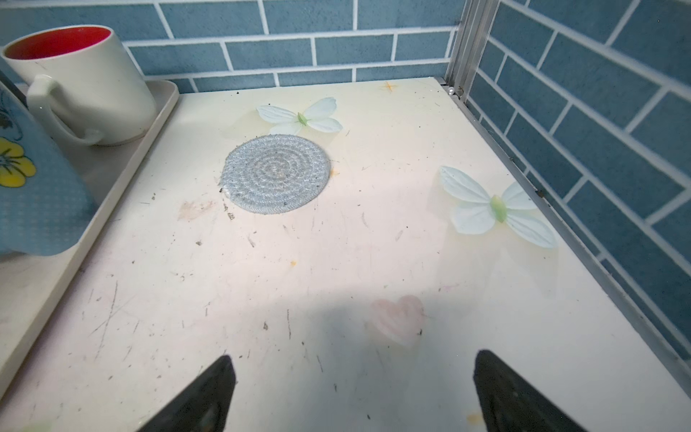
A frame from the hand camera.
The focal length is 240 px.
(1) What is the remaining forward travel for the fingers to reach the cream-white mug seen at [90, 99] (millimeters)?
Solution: Approx. 194 millimeters.
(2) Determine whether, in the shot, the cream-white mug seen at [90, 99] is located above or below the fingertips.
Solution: Above.
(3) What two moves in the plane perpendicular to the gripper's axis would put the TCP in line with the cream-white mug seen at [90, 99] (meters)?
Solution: Left: 0.242 meters / up: 0.084 meters.
